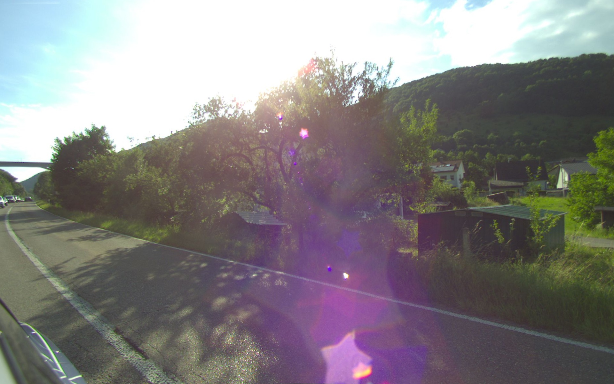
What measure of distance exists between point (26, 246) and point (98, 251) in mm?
3054

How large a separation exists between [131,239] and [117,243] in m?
0.94

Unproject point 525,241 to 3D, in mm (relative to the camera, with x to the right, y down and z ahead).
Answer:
(4447, 969, 6348)

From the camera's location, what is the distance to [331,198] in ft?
26.5

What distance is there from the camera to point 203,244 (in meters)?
9.18

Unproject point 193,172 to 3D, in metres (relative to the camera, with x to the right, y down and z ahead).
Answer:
(-4.18, -0.69, 12.33)

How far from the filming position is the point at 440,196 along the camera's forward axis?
716 centimetres

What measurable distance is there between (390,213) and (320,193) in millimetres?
2054

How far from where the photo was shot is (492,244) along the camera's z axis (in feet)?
22.5

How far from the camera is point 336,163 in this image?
7.81m

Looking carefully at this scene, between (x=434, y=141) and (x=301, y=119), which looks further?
(x=434, y=141)

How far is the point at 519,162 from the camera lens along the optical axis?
260ft

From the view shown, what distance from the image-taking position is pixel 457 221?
7.33m

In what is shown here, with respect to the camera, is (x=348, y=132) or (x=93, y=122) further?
(x=93, y=122)

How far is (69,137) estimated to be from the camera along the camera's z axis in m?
32.5

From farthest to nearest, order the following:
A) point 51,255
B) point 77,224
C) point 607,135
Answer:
point 607,135
point 77,224
point 51,255

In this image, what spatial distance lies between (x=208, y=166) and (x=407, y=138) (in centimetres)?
786

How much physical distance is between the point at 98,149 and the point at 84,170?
321 centimetres

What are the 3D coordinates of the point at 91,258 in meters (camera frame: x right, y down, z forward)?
(-5.03, 1.56, 7.61)

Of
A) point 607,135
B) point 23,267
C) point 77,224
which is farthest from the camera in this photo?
point 607,135

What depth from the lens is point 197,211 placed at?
13.6 meters

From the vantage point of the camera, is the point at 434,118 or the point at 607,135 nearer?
the point at 434,118

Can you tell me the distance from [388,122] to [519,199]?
64238 millimetres
